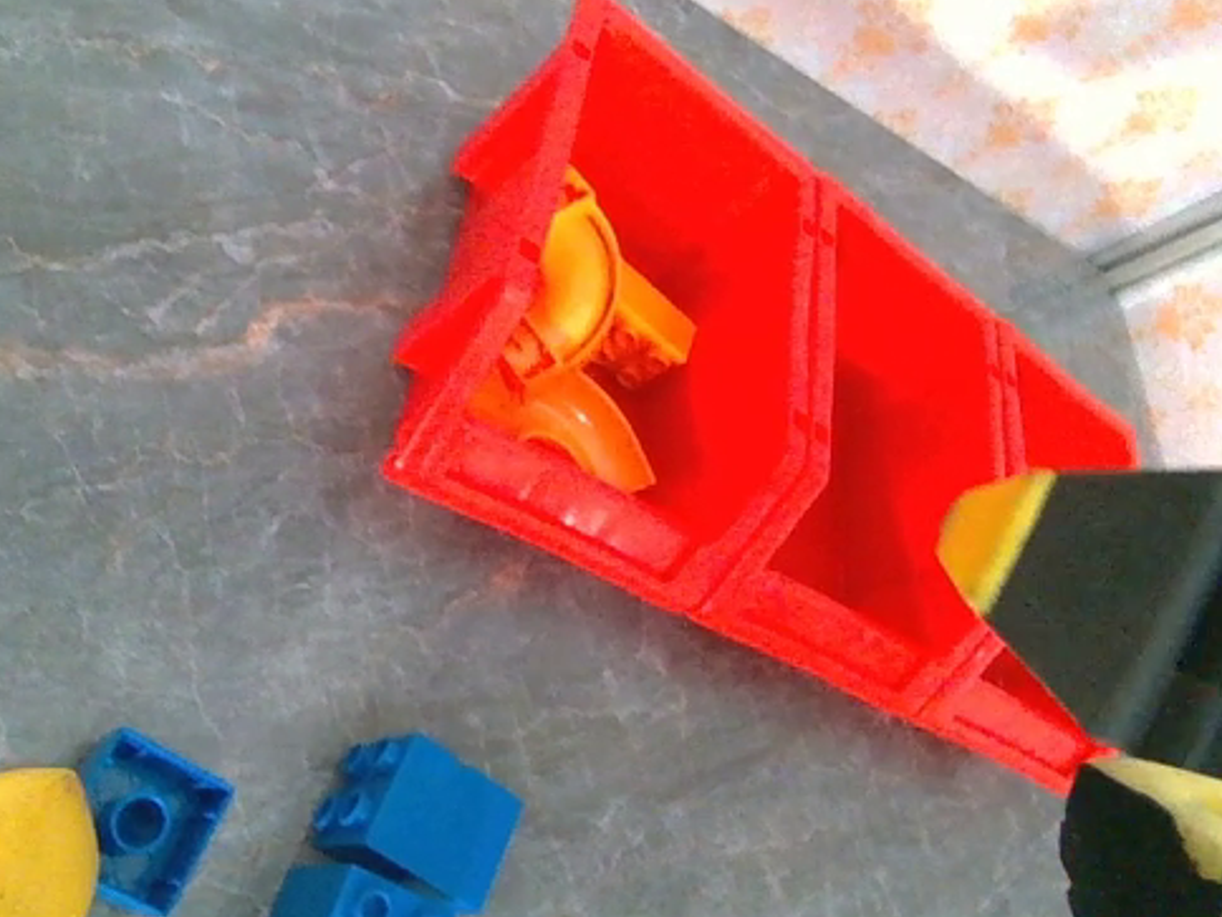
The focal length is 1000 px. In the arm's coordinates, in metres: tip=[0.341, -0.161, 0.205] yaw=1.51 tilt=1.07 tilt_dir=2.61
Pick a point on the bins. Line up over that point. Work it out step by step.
Bins: pixel (826, 344)
Going straight down, the gripper lands at: (59, 876)
Gap right in the image ≈ 0.200 m
Gap up in the image ≈ 0.175 m
Image right, in the arm's axes = (cos(yaw), sin(yaw)) = (cos(1.51), sin(1.51)) = (0.061, 0.998)
Image up, in the arm's axes = (-sin(yaw), cos(yaw)) = (-0.998, 0.061)
Move = gap right · image right + gap up · image up = 0.200 · (0.061, 0.998) + 0.175 · (-0.998, 0.061) = (-0.162, 0.210) m
Target = tip + move = (0.341, -0.161) + (-0.162, 0.210) = (0.179, 0.049) m
Length of the move = √((-0.162)² + 0.210²) = 0.265 m
Already lined up (within 0.02 m)? 0.265 ≥ 0.02, so no
